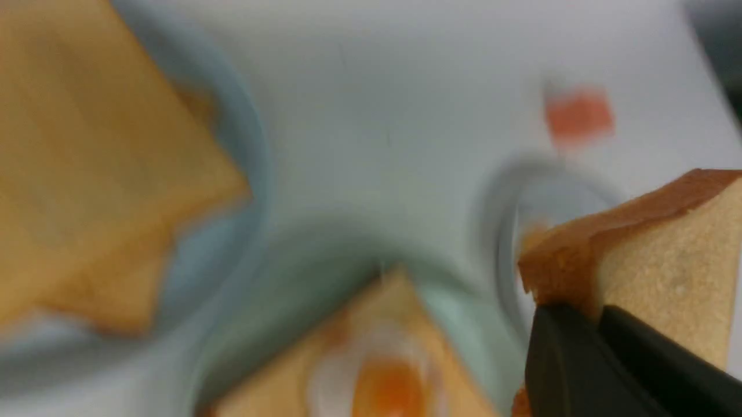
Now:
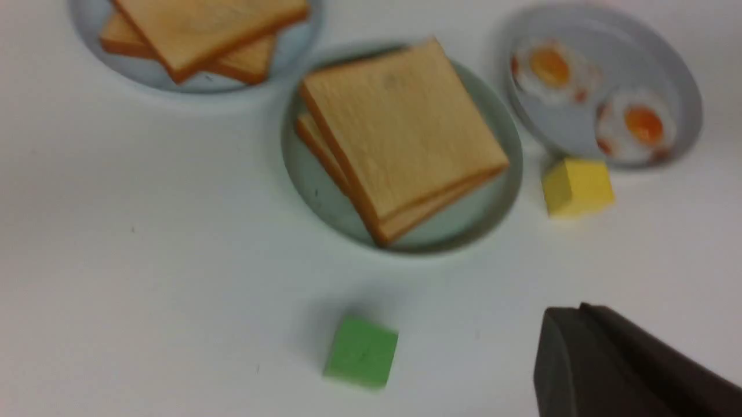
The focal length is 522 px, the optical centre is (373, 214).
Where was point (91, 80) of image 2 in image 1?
out of view
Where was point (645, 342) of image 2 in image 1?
on the gripper
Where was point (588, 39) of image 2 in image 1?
[565, 208]
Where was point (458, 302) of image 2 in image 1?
out of view
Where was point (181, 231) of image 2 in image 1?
out of view
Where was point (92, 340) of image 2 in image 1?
out of view
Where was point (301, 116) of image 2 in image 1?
out of view
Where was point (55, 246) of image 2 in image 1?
out of view
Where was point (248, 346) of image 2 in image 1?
out of view
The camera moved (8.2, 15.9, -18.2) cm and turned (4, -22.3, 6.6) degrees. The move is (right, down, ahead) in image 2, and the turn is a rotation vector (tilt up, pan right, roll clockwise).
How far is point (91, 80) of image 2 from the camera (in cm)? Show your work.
Match in image 1: out of view, so can't triangulate
Estimated depth: about 36.9 cm
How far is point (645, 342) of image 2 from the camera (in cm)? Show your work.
Match in image 1: it moves with the camera, so can't triangulate
Estimated depth: about 9.6 cm
